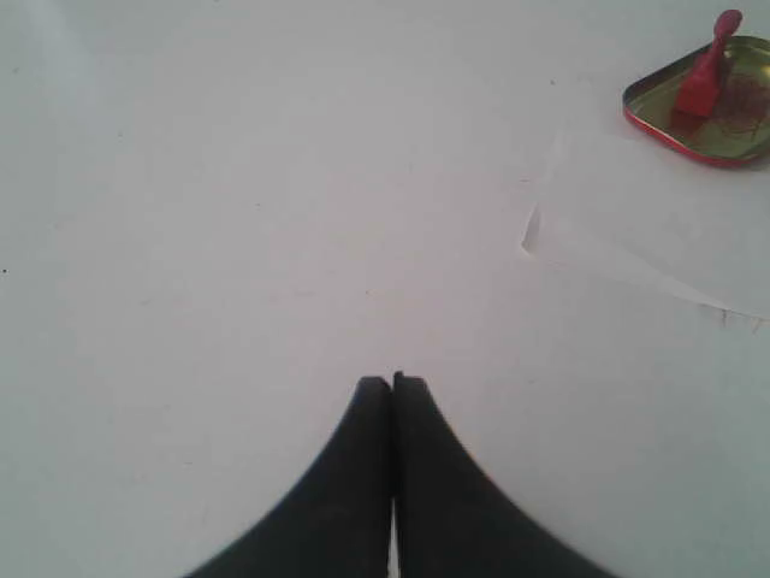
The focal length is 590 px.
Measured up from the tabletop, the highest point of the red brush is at 4.9 centimeters.
